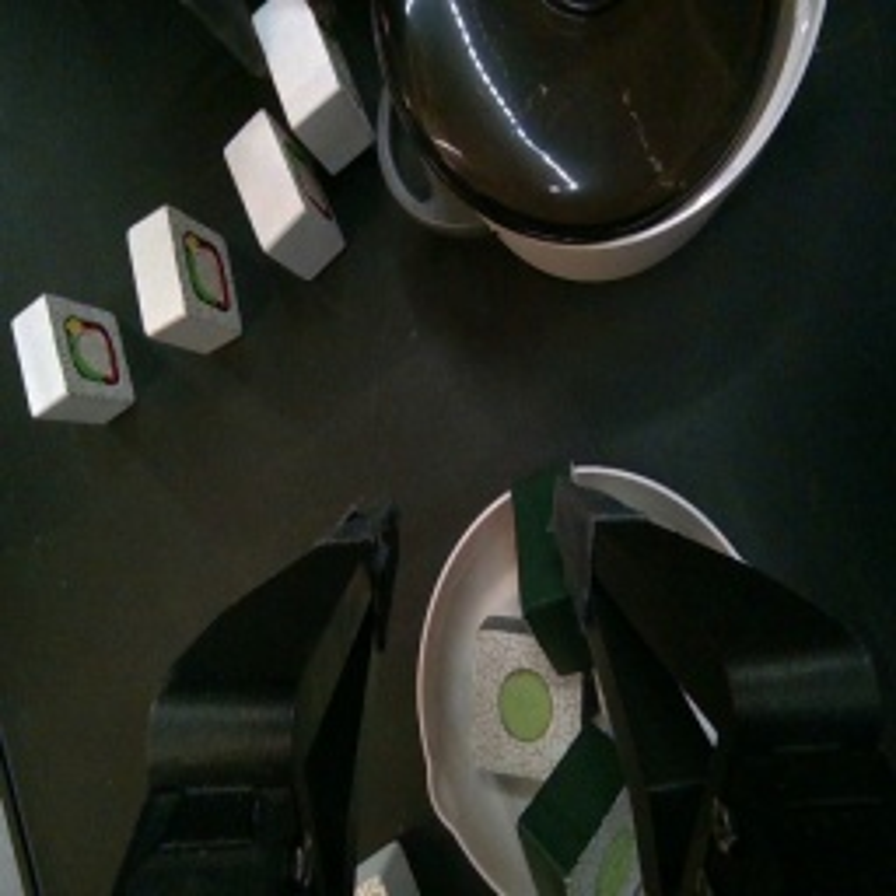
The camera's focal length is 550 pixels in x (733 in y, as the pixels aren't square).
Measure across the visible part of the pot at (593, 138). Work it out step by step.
Actual size ≈ 11.7 cm
Edges: (379, 140), (764, 140)
Size in the image = 764 - 379 = 385 px
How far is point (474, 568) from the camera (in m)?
0.191
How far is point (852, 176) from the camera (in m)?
0.184
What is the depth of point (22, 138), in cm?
28.5
